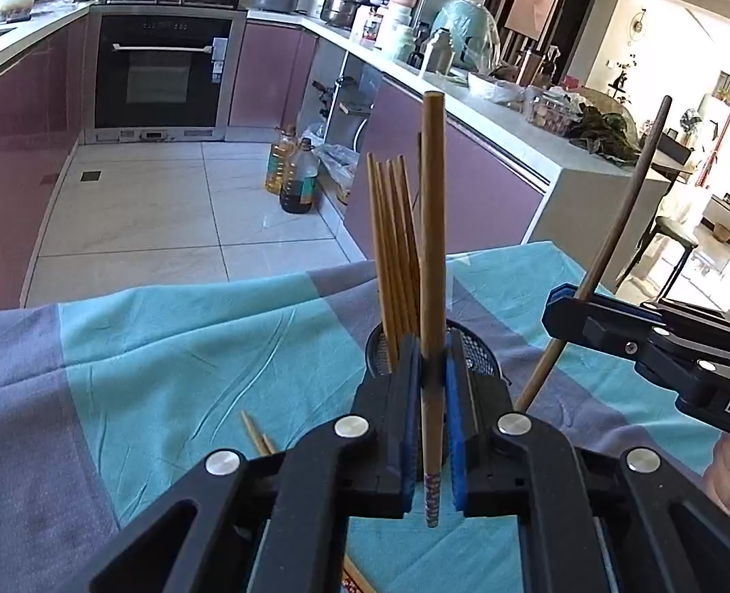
### What's the straight distance from the spot at pixel x=625, y=331 over to the light wooden chopstick @ x=433, y=234? No need to be exact. Answer in a sentence.
The distance from the spot at pixel x=625, y=331 to the light wooden chopstick @ x=433, y=234 is 83 millimetres.

### For this photo, is the spot at pixel x=452, y=146 or the spot at pixel x=244, y=18 closer to the camera? Answer in a sentence.
Comparing the spot at pixel x=452, y=146 and the spot at pixel x=244, y=18, the smaller distance from the camera belongs to the spot at pixel x=452, y=146.

### So how far away from us is the spot at pixel x=225, y=266 in this picture? No need to be exact. Answer in a sentence.
In camera coordinates, the spot at pixel x=225, y=266 has a depth of 1519 millimetres.

